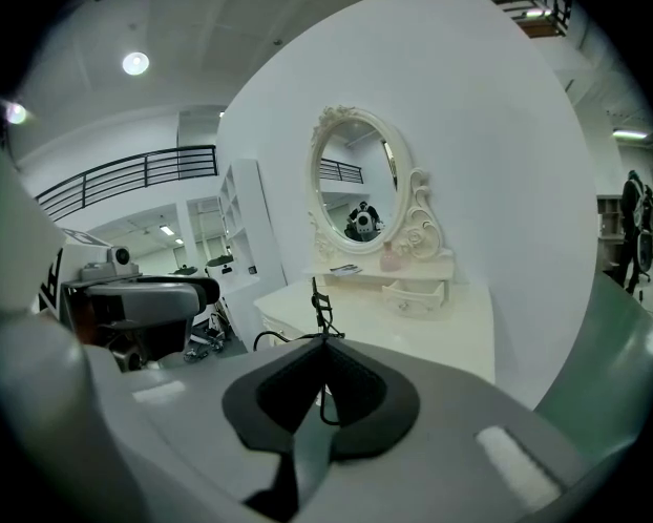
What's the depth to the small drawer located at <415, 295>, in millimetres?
361 millimetres.
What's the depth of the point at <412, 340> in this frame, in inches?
12.4 inches.
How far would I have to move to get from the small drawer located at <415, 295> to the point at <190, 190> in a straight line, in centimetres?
400.9 centimetres.
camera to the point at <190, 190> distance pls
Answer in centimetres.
249.5 centimetres.
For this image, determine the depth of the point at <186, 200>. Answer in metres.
2.455 metres.
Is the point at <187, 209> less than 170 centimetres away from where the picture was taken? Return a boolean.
False
